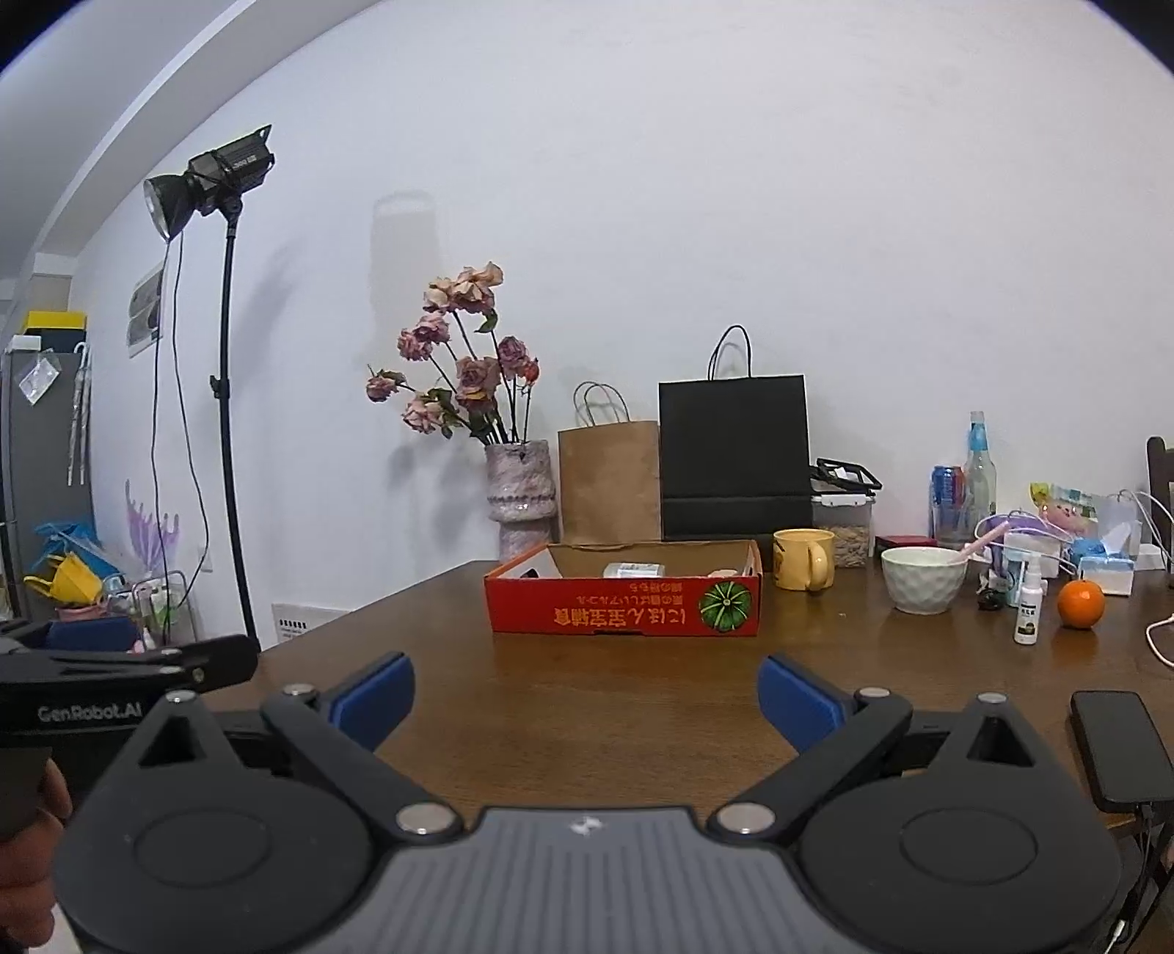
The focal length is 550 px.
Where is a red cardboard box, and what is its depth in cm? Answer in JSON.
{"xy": [556, 588], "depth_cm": 63.4}
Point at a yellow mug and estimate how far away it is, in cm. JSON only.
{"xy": [805, 558], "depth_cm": 73.8}
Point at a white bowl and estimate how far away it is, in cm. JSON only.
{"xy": [923, 577], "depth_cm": 56.3}
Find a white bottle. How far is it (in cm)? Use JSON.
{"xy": [1033, 574], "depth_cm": 43.3}
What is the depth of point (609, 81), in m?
0.928
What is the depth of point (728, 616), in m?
0.591
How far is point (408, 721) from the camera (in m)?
0.435
